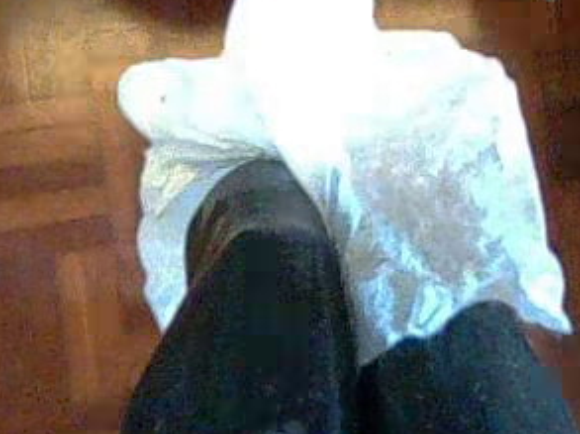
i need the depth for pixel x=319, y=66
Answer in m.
0.089 m
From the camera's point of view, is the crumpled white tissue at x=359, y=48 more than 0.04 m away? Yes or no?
yes
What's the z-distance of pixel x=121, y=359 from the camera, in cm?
67.8 cm
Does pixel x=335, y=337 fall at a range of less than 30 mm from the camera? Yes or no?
no
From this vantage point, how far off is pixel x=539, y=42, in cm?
67.0 cm
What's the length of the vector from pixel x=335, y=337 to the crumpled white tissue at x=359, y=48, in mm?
41 mm
